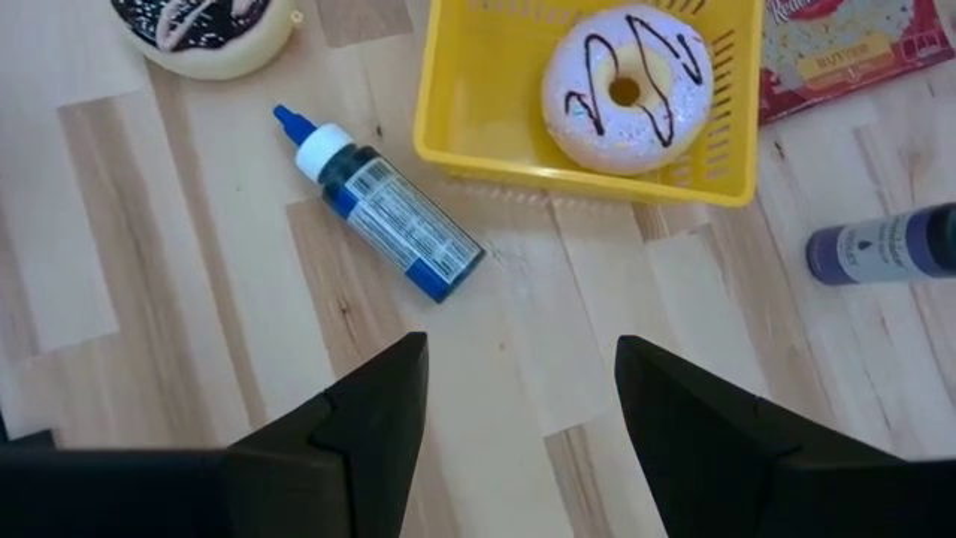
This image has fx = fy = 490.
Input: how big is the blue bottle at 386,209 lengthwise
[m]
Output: I'd put the blue bottle at 386,209 at 0.121 metres.
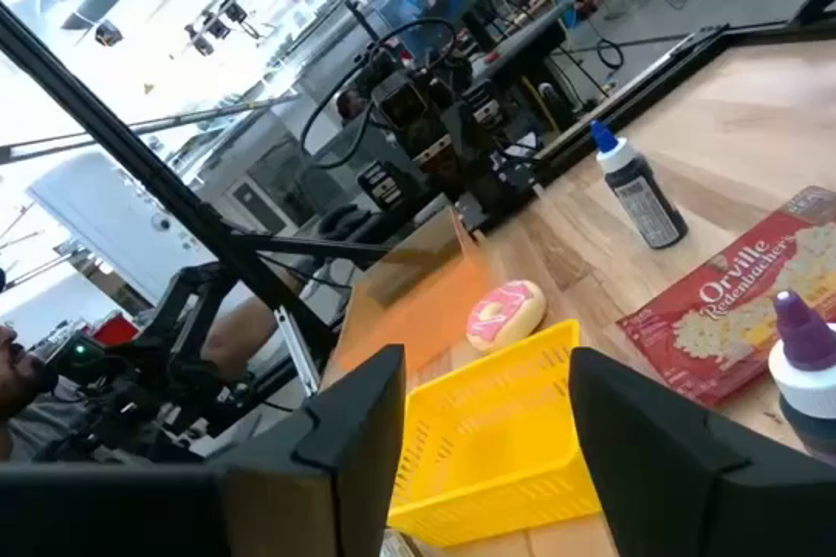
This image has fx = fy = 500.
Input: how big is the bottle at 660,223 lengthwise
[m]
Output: I'd put the bottle at 660,223 at 0.122 metres.
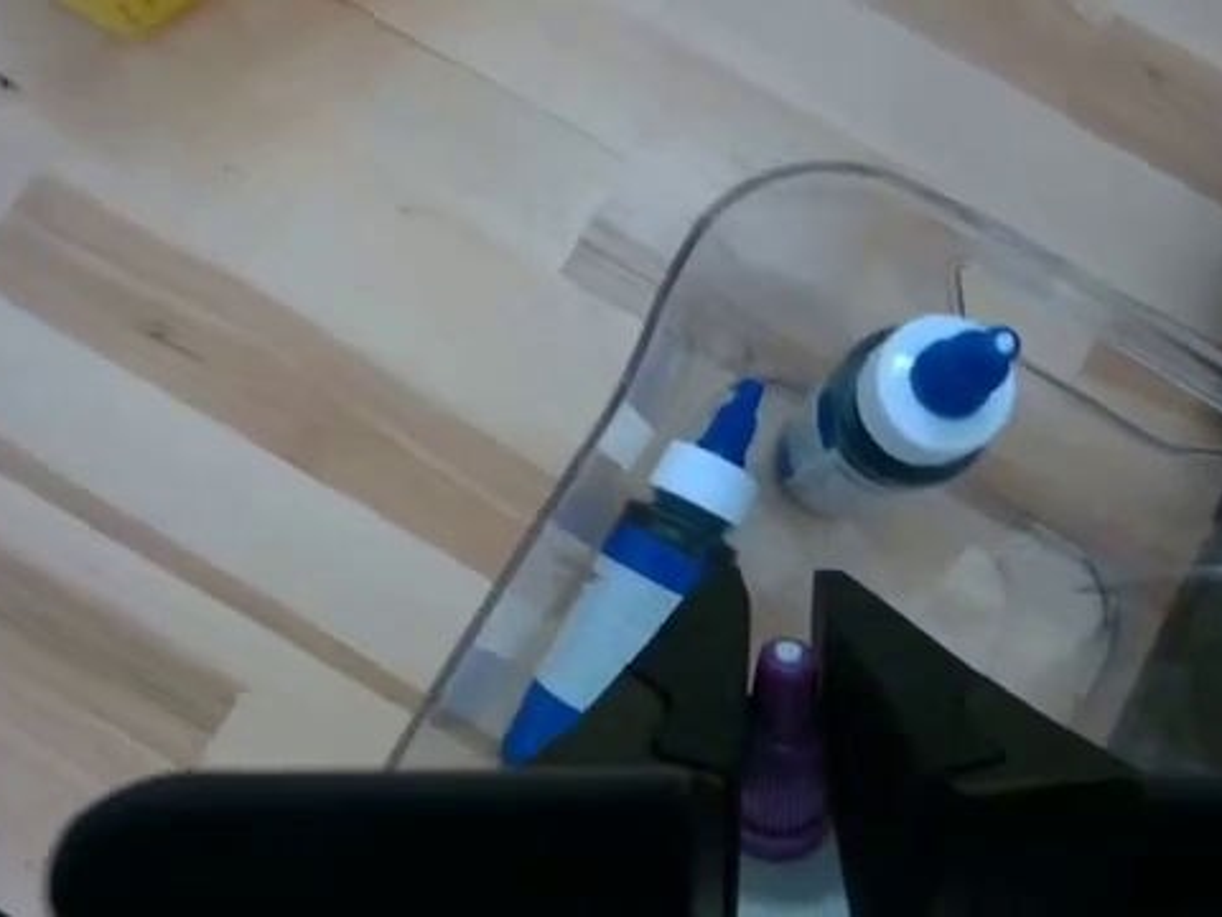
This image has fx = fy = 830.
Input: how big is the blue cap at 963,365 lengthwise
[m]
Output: I'd put the blue cap at 963,365 at 0.020 metres.
